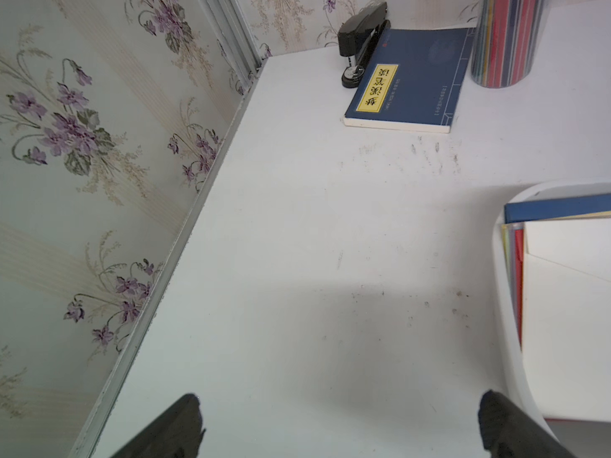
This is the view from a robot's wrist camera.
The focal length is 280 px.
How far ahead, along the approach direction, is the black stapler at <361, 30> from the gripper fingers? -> approx. 0.377 metres
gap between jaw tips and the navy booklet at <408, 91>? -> approx. 0.352 metres
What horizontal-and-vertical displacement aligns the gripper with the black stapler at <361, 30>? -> right 0.019 metres, up 0.158 metres
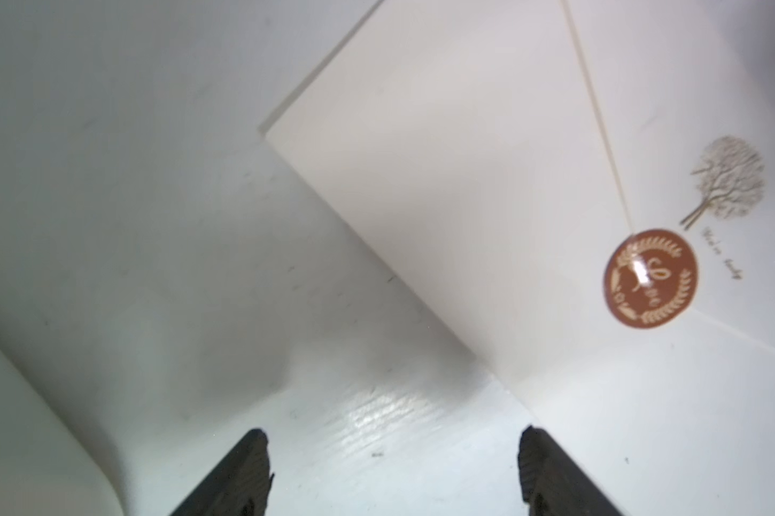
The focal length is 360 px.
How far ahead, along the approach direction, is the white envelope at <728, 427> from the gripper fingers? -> approx. 0.017 metres
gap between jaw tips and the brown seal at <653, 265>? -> approx. 0.087 metres
